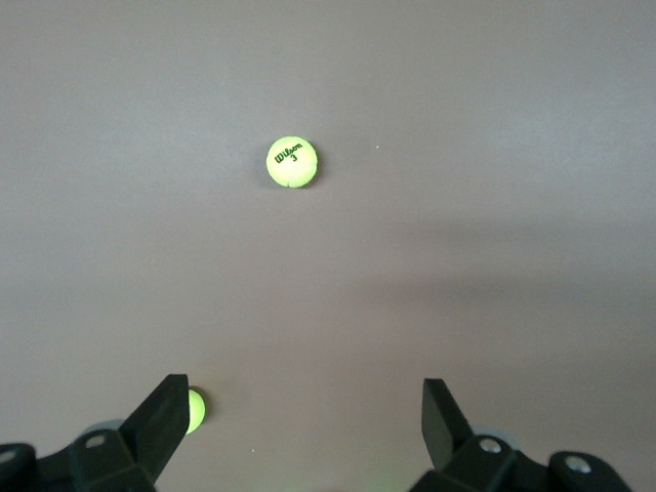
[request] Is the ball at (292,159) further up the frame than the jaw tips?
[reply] Yes
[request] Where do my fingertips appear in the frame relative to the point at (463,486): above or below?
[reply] Above
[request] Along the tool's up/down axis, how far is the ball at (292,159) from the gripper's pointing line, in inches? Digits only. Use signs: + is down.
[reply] -5.9
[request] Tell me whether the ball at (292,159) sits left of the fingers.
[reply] Yes
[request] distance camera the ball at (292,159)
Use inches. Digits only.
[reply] 20.3
